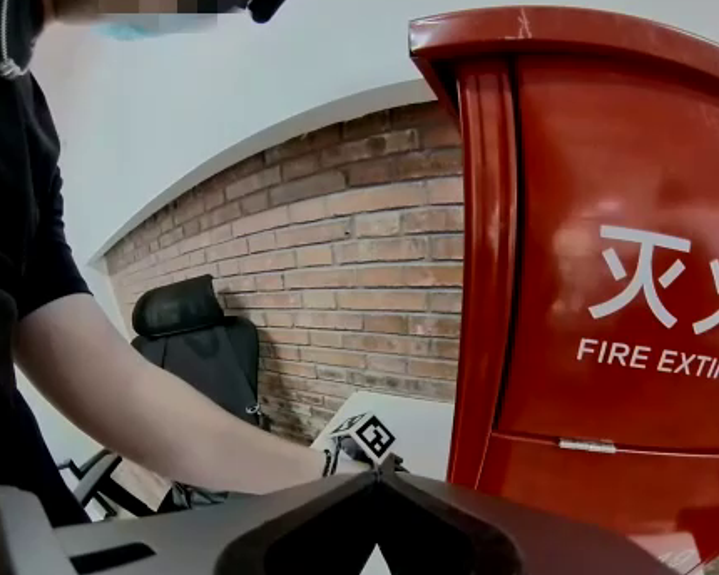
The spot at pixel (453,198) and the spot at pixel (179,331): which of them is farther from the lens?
the spot at pixel (179,331)

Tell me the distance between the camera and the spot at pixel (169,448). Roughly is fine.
roughly 21cm

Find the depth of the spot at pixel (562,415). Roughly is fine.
roughly 10cm

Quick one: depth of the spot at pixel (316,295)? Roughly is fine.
roughly 70cm

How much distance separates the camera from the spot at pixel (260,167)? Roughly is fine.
roughly 69cm

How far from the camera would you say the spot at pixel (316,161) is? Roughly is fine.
roughly 61cm

